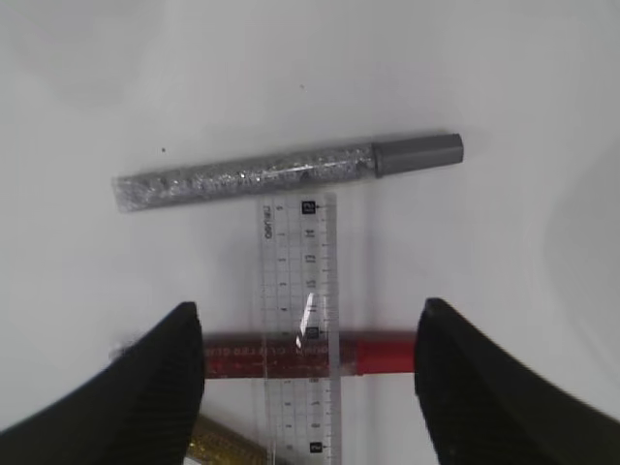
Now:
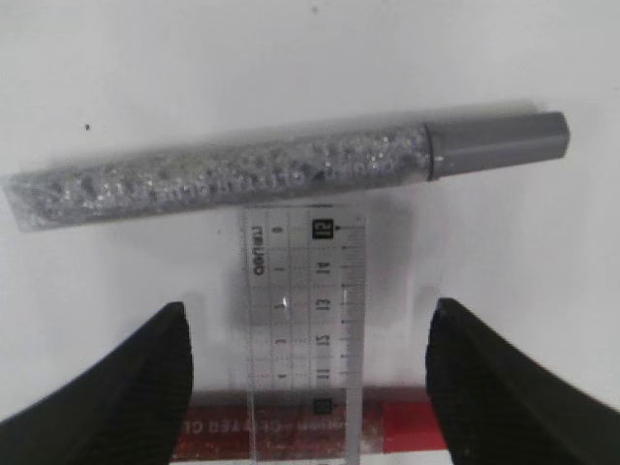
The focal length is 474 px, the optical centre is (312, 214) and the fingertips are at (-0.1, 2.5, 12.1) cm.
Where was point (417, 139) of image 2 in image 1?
[366, 151]
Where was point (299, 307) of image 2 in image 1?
[295, 260]
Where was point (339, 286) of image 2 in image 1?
[320, 245]
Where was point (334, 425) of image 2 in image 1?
[321, 349]
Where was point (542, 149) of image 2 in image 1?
[445, 156]
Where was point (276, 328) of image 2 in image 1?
[280, 275]
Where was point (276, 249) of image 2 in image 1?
[279, 221]
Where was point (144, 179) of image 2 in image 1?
[198, 177]
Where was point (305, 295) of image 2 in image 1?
[298, 251]
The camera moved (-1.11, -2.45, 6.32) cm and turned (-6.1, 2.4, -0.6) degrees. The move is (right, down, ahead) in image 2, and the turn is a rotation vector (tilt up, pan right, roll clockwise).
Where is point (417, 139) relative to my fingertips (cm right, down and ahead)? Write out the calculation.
Same point in image 1: (366, 151)
Lens distortion: small
With the camera's turn undone = (366, 151) rotated by (6.1, -2.4, 0.6) degrees = (348, 100)
Disparity in x = 348 − 417 = -69 px
Pixels from centre = 348 − 312 = 36 px
Depth = (focal length × move right − pixels from centre × move ahead) ÷ disparity = (474 × (-1.11) − 36 × 6.32) ÷ (-69) = (-526.14 − 227.52) ÷ (-69) = -753.66 ÷ (-69) = 10.9 cm
Right of the camera = (x − centre x) × depth ÷ focal length = (417 − 312) × 10.9 ÷ 474 = 2.4 cm
Down from the camera = (y − centre y) × depth ÷ focal length = (139 − 214) × 10.9 ÷ 474 = -1.7 cm
Offset = (right, down, depth) − fingertips = (2.4, -1.7, 10.9) − (-0.1, 2.5, 12.1) = (2.5, -4.2, -1.2) cm
Would closing now pinch that exact spot? no
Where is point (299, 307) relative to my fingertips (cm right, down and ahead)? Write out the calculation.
Same point in image 1: (295, 260)
Lens distortion: small
With the camera's turn undone = (295, 260) rotated by (6.1, -2.4, 0.6) degrees = (275, 209)
Disparity in y = 209 − 307 = -98 px
Pixels from centre = 209 − 214 = -5 px
Depth = (focal length × move down − pixels from centre × move ahead) ÷ disparity = (474 × (-2.45) − (-5) × 6.32) ÷ (-98) = (-1161.3 − (-31.6)) ÷ (-98) = -1129.7 ÷ (-98) = 11.5 cm
Right of the camera = (x − centre x) × depth ÷ focal length = (299 − 312) × 11.5 ÷ 474 = -0.3 cm
Down from the camera = (y − centre y) × depth ÷ focal length = (307 − 214) × 11.5 ÷ 474 = 2.3 cm
Offset = (right, down, depth) − fingertips = (-0.3, 2.3, 11.5) − (-0.1, 2.5, 12.1) = (-0.2, -0.2, -0.6) cm
Would closing now pinch that exact spot? yes
